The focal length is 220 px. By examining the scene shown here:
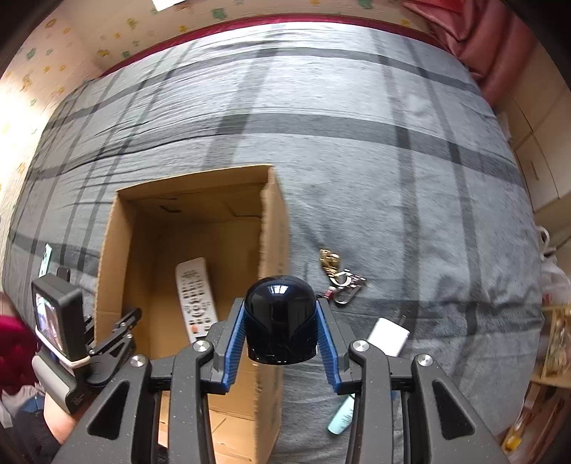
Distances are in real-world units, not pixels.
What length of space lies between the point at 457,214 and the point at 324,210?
22.6cm

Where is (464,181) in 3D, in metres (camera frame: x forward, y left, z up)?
(0.279, -0.327, 0.118)

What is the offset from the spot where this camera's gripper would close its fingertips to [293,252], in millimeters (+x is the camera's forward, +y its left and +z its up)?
(160, -15, 29)

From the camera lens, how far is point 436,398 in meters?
0.046

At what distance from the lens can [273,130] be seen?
0.344 metres

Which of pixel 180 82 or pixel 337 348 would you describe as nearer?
pixel 337 348

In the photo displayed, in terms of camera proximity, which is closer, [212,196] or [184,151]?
[212,196]

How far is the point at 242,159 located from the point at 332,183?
0.150 meters

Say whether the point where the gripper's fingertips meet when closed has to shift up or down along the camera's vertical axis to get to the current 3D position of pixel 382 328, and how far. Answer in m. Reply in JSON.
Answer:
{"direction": "down", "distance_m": 0.062}

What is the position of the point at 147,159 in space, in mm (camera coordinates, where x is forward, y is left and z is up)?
(379, 285, 188)

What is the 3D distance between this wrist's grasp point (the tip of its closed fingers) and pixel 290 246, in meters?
0.167

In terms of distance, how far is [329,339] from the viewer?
80 mm

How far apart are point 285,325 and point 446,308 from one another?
27.1 centimetres

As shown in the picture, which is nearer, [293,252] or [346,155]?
[293,252]

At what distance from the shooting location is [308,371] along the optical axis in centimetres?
24.5

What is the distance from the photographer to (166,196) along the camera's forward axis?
9.44 inches

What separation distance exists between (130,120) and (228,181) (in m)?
0.531

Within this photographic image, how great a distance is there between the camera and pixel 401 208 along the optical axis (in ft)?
0.930

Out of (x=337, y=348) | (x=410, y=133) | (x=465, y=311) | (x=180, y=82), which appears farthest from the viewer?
(x=180, y=82)

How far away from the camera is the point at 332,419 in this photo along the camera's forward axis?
0.709 feet

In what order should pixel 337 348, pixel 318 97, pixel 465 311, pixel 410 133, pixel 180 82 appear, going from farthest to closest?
pixel 180 82 > pixel 318 97 > pixel 410 133 > pixel 465 311 > pixel 337 348

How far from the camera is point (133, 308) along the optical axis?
0.816ft

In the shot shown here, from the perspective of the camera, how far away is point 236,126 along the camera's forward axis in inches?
14.06

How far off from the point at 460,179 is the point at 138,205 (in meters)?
0.522

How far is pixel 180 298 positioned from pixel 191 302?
0.062ft

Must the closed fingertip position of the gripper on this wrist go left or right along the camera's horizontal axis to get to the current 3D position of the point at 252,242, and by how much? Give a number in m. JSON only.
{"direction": "left", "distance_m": 0.040}

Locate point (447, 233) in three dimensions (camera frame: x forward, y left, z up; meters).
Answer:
(0.263, -0.250, 0.021)
